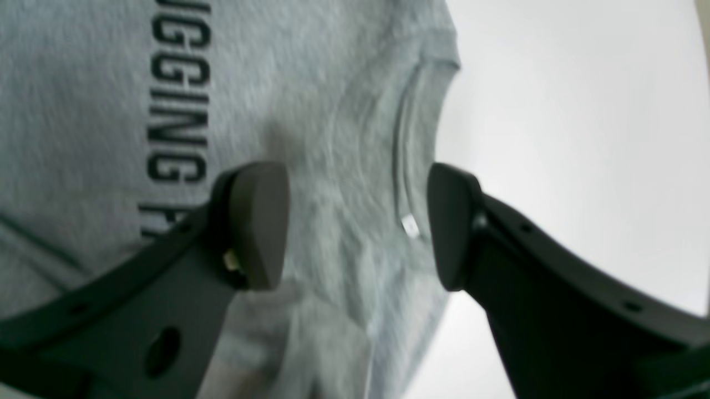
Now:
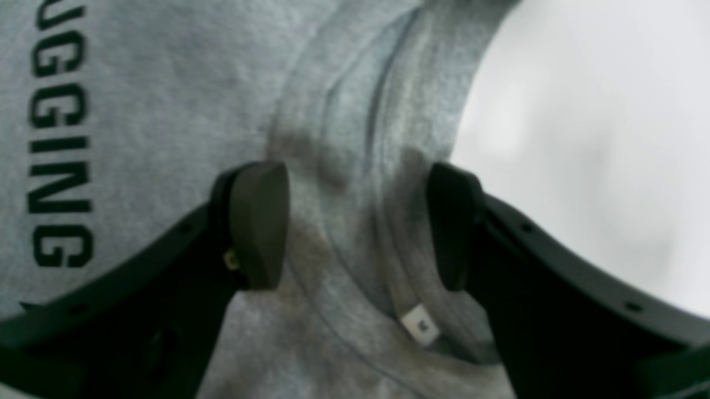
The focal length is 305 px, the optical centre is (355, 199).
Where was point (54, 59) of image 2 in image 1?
out of view
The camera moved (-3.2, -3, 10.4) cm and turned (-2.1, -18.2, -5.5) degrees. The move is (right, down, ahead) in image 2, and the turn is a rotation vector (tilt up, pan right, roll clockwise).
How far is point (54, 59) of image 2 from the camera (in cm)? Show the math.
Match in image 1: out of view, so can't triangulate
Depth by eye ≈ 15.7 cm
